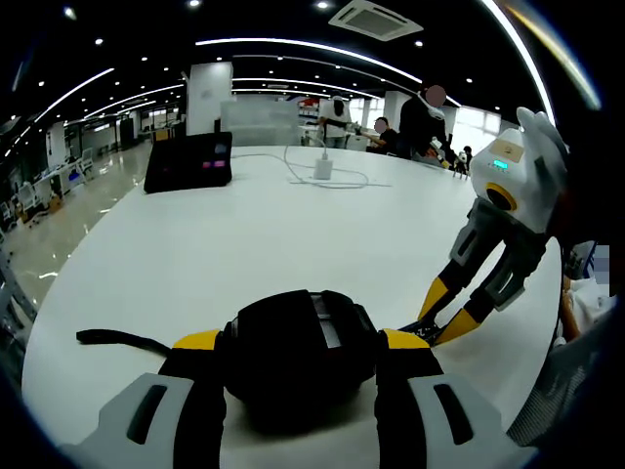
What's the depth of the case near <297, 358> in this frame (inches)?
3.0 inches or so.
What distance is there between point <280, 168> and the case near <297, 358> (inches)?
My estimate is 23.5 inches.
Under 30 inches from the camera, point <387, 188>?
yep
How far from the camera would you say point <292, 264> is (inches)?
About 9.6 inches from the camera.
how far away is point <191, 81> from the camera in this shot
Answer in inches.
About 112.4 inches.
